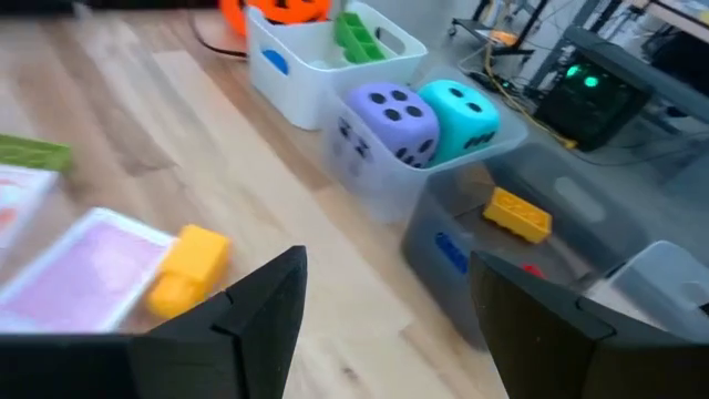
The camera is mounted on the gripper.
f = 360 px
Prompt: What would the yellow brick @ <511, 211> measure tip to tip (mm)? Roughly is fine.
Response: 68 millimetres

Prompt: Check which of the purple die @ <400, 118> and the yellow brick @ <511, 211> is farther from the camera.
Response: The yellow brick

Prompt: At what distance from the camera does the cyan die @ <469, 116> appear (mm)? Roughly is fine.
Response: 361 millimetres

